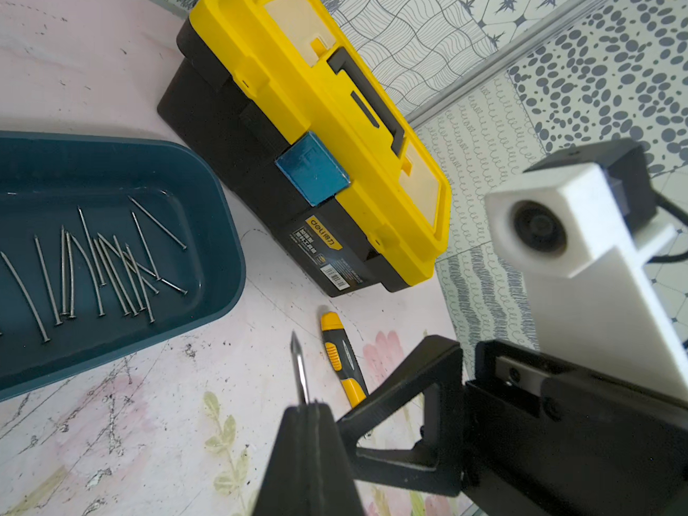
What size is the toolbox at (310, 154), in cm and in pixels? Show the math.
Real size ~ 34.2 cm
Edges: (199, 1), (406, 286)
Size in the image = sqrt((406 - 199)**2 + (286 - 1)**2) = 352 px
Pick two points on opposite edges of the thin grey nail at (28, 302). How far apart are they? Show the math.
Real size ~ 7.3 cm
Edges: (4, 252), (47, 342)
Size in the image = sqrt((47 - 4)**2 + (342 - 252)**2) = 100 px
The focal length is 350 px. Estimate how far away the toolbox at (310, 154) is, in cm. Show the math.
Depth = focal length * real size / size in the image = 350 * 34.2 / 352 = 34.0 cm
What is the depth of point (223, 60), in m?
0.328
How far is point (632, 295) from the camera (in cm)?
11.5
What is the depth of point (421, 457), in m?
0.170
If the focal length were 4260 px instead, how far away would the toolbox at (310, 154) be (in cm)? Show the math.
Depth = focal length * real size / size in the image = 4260 * 34.2 / 352 = 413.9 cm
